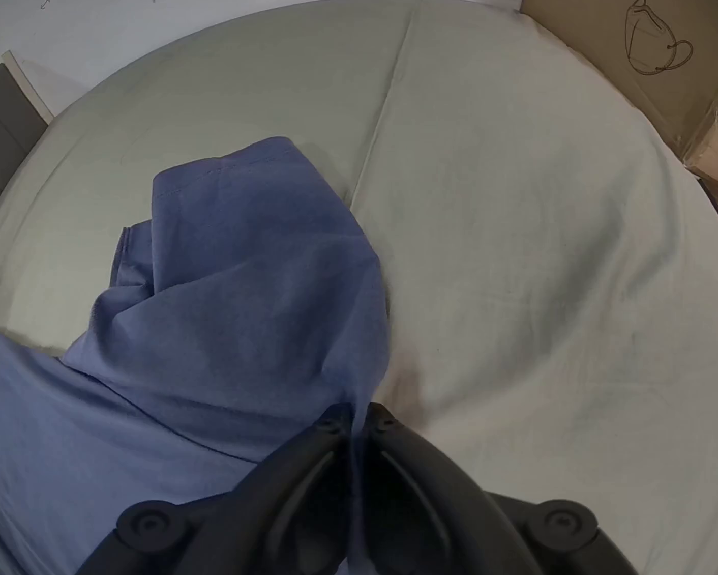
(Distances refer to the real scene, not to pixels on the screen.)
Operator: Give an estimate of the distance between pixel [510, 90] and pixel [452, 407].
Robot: Straight line: 267 mm.
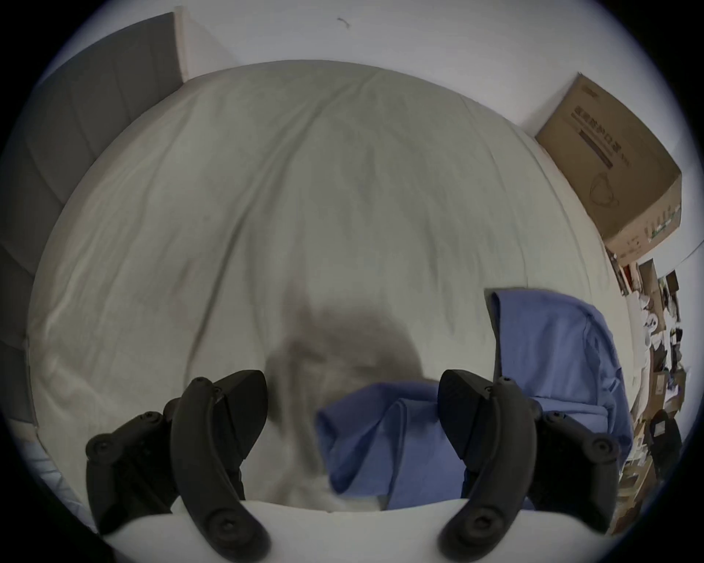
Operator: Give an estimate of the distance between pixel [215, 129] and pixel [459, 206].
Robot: Straight line: 334 mm.
